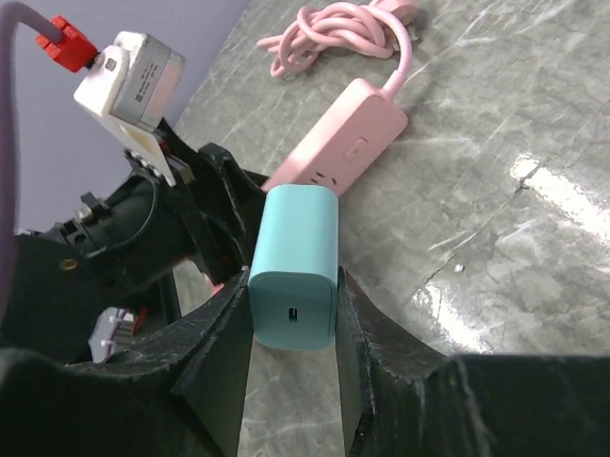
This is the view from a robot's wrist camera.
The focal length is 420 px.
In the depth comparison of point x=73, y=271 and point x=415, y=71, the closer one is point x=73, y=271.
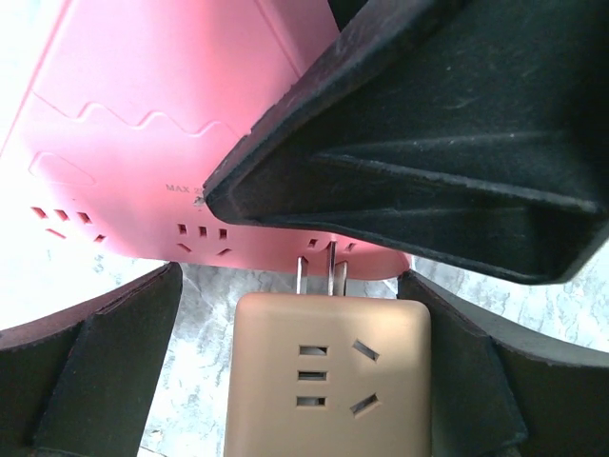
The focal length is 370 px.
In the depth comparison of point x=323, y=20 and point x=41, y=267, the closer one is point x=323, y=20.
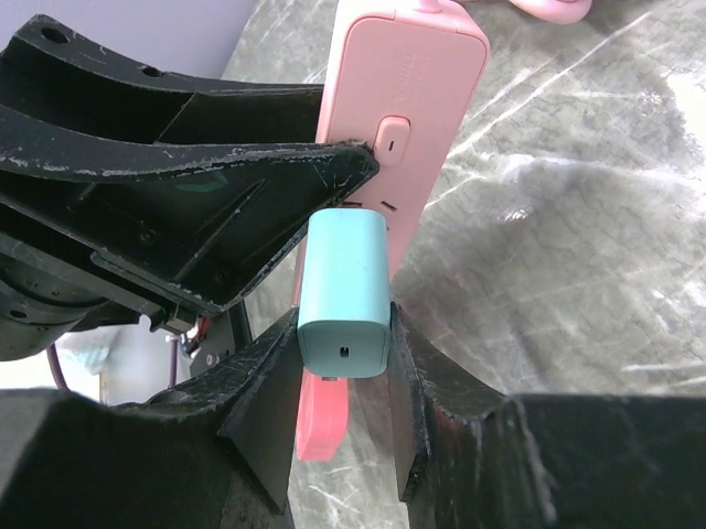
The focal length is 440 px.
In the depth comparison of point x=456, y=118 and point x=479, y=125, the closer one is point x=456, y=118.
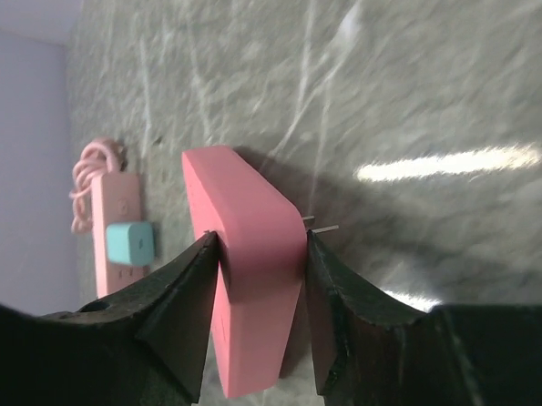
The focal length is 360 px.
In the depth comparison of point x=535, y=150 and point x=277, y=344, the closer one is point x=535, y=150.
